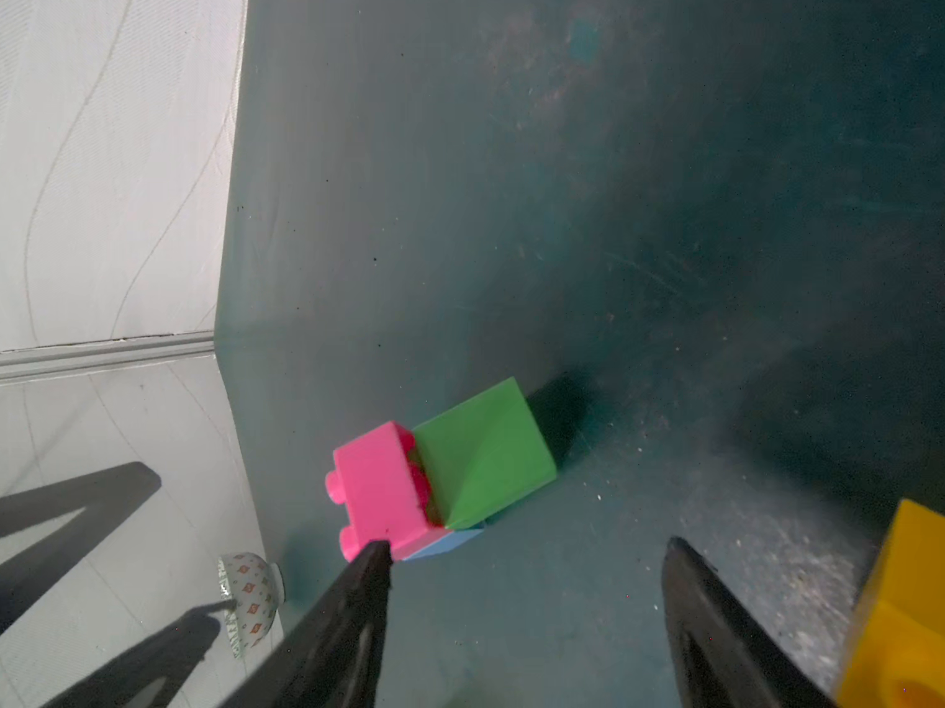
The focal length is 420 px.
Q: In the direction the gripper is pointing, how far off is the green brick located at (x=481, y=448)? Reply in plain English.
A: Counting only the direction the gripper points, the green brick located at (x=481, y=448) is ahead of the jaw tips by 1.7 inches.
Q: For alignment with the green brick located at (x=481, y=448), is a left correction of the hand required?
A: Yep
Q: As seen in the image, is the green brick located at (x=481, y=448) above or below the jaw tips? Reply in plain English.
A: The green brick located at (x=481, y=448) appears above the jaw tips in the image.
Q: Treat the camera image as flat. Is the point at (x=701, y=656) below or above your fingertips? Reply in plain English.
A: The point at (x=701, y=656) appears below the fingertips in the camera image.
